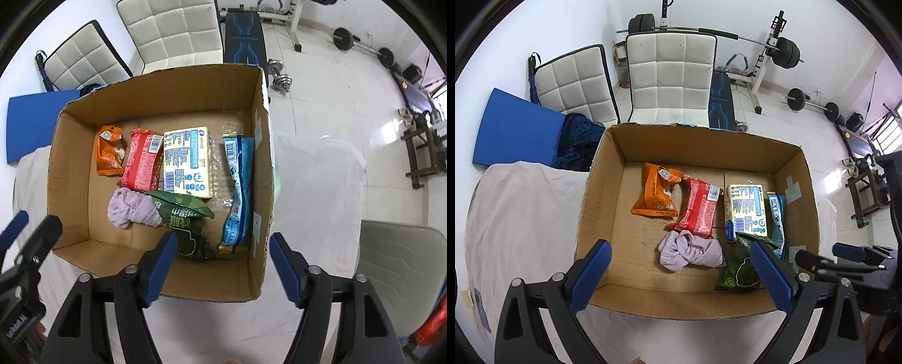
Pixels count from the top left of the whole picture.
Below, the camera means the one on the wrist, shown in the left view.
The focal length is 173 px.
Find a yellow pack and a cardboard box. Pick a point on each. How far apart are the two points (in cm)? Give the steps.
Yellow pack: pixel (187, 162), depth ~ 21.2 cm
Cardboard box: pixel (157, 92), depth ~ 20.4 cm
Offset in the image plane ~ 11.4 cm
Depth offset = 21.2 - 20.4 = 0.8 cm
Distance = sqrt(offset in the image plane**2 + depth offset**2) = sqrt(11.4**2 + 0.8**2) = 11.4 cm
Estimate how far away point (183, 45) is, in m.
0.57
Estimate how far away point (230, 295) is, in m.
0.15
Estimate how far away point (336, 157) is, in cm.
25.2
